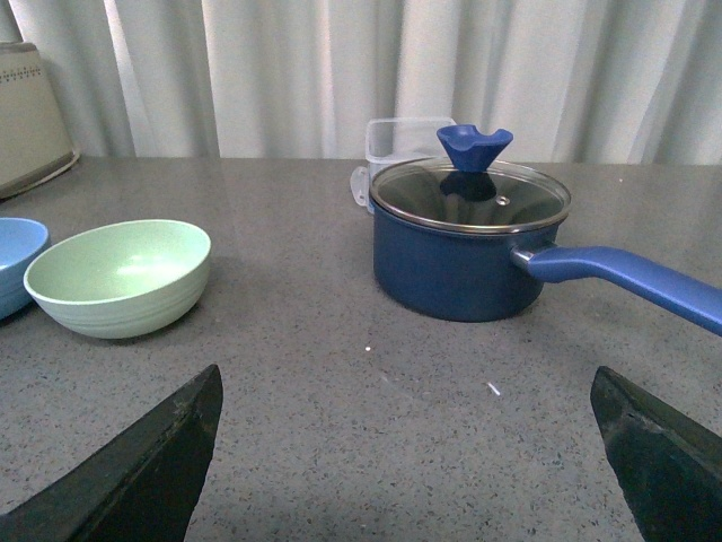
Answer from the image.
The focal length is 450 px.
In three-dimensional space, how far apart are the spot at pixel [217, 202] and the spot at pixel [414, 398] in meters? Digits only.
0.427
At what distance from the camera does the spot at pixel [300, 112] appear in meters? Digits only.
0.761
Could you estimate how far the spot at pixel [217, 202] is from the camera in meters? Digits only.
0.612
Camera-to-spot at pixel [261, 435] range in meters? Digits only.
0.278
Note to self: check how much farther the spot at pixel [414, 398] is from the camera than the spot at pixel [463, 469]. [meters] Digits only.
0.047
